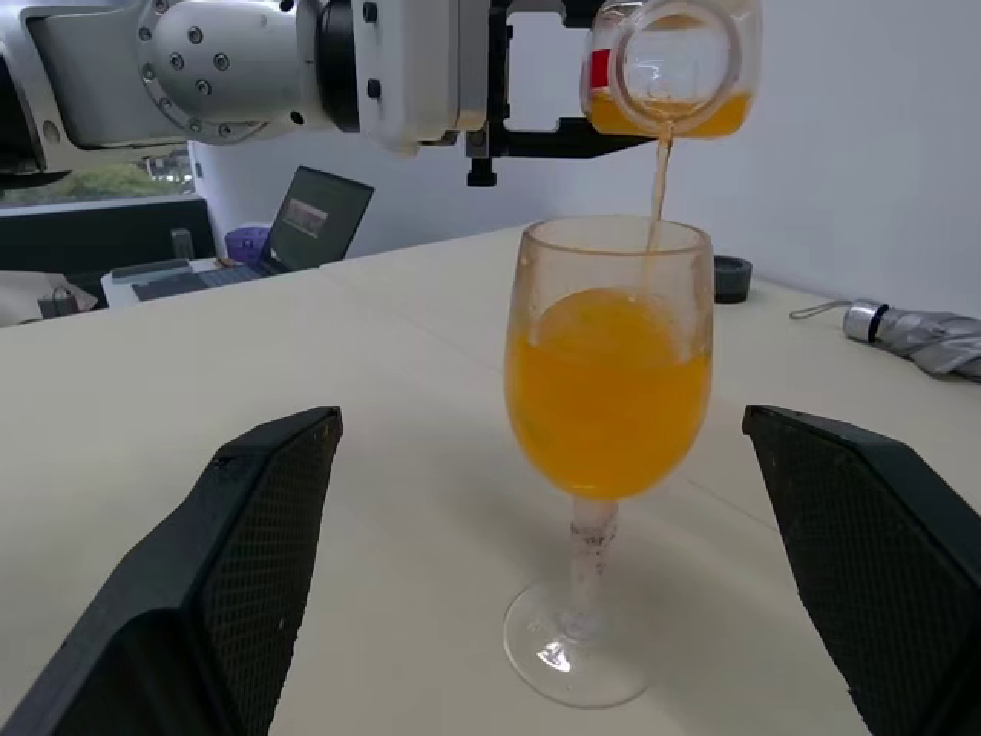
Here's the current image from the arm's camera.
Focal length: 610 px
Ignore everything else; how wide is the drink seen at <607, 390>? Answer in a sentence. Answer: Width-wise, the drink seen at <607, 390> comes in at 6.5 centimeters.
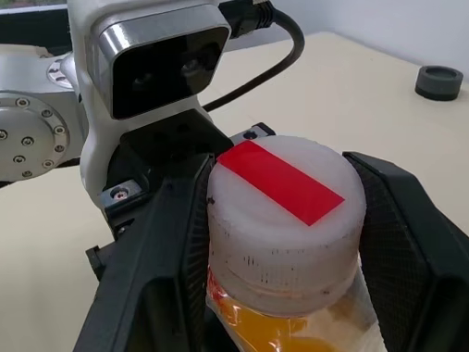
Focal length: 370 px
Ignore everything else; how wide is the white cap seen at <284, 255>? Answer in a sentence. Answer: Width-wise, the white cap seen at <284, 255> comes in at 3.5 centimeters.
